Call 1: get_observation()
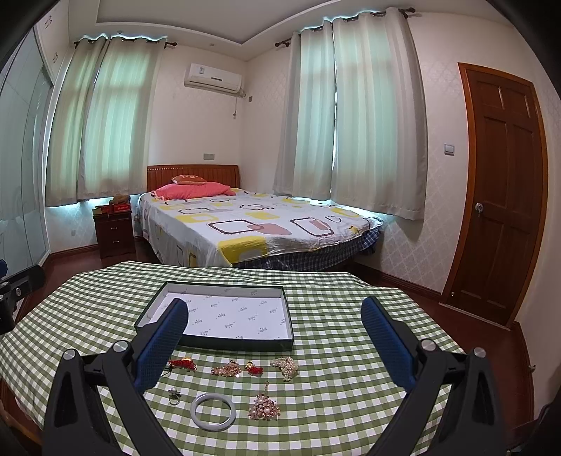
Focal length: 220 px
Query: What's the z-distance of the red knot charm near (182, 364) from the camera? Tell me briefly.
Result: Estimated at 31.3cm.
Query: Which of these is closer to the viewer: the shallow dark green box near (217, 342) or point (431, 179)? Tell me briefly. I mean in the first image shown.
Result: the shallow dark green box near (217, 342)
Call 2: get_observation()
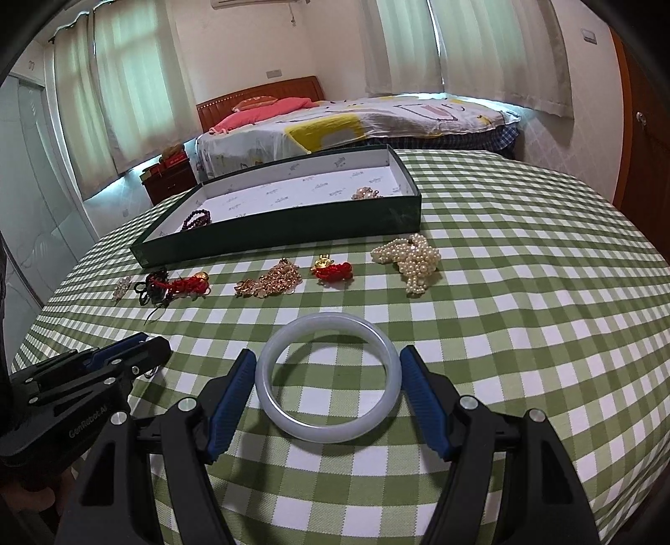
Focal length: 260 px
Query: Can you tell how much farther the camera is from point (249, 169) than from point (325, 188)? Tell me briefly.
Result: Roughly 6.0cm.
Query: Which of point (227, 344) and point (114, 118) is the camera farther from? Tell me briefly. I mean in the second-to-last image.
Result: I'd go with point (114, 118).
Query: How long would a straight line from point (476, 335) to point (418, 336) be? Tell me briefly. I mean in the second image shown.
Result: Somewhere around 3.5cm.
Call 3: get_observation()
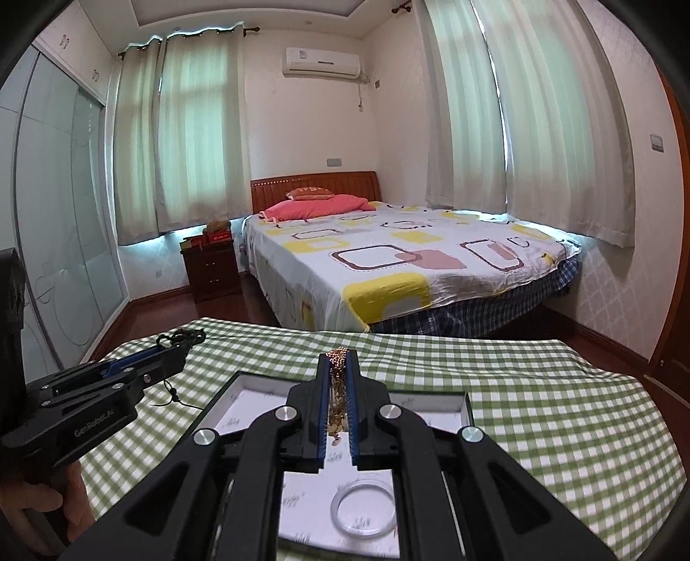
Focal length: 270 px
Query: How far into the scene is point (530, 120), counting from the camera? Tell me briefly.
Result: Approximately 96.1cm.
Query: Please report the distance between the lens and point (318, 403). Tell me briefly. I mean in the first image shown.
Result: Its depth is about 26.4cm.
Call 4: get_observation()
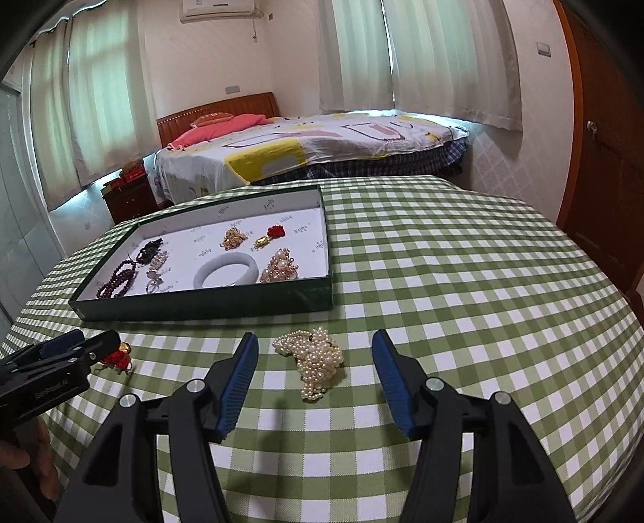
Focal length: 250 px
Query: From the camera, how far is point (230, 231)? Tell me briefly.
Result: Maybe 30.4cm.
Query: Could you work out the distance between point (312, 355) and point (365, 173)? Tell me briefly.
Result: It's about 77.5cm.
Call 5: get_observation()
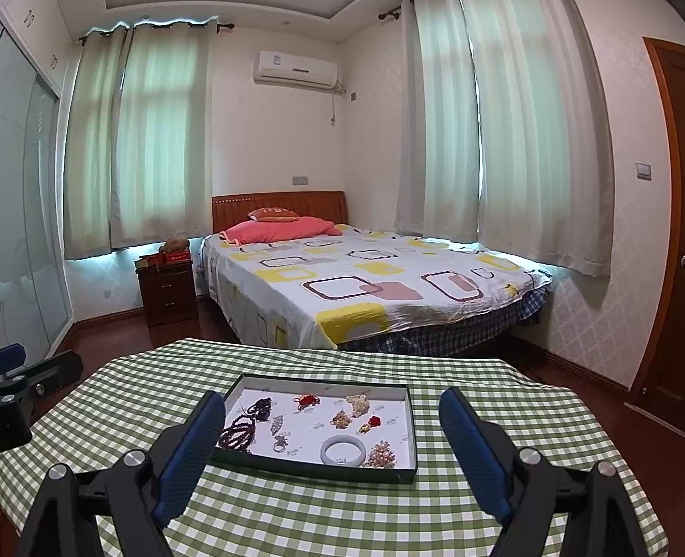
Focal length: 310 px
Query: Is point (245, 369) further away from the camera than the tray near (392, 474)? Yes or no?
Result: Yes.
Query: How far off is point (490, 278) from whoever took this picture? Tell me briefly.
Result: The depth is 135.1cm.
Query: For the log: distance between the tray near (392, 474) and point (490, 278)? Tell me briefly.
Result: Close to 122.6cm.
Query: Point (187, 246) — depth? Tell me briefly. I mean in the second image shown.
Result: Roughly 23.9cm from the viewpoint.
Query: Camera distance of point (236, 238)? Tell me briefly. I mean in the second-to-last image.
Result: Roughly 29.8cm.
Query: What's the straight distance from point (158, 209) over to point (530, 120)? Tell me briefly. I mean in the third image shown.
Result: Close to 286.8cm.
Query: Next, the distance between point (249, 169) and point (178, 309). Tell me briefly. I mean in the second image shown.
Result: ~28.5cm
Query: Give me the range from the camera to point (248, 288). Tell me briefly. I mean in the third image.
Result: Its depth is about 226.2cm.
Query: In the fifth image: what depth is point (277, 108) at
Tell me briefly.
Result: It's 266.4cm away.
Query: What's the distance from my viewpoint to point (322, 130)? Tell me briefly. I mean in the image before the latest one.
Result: That's 80.0cm.
